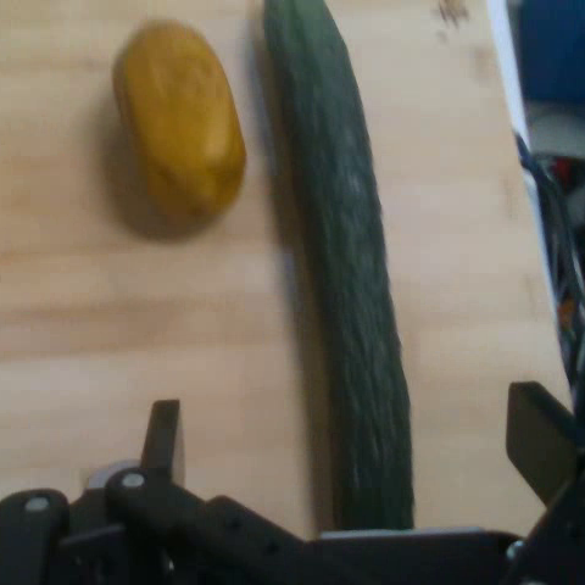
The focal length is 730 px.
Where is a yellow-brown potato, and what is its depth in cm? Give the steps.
Pixel: (174, 98)
Endpoints: (148, 25), (215, 213)
Span in the image = sqrt((215 - 148)^2 + (213 - 25)^2) = 200 px
True span ≈ 9.4 cm
Depth = focal length * true span / span in the image = 730 * 9.4 / 200 = 34.3 cm
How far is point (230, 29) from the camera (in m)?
0.409
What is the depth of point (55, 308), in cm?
35.9
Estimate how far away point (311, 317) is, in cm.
36.4
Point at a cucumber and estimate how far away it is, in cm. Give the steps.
Pixel: (323, 122)
Endpoints: (310, 268), (385, 257)
Span in the image = sqrt((385 - 310)^2 + (268 - 257)^2) = 76 px
True span ≈ 3.5 cm
Depth = focal length * true span / span in the image = 730 * 3.5 / 76 = 33.6 cm
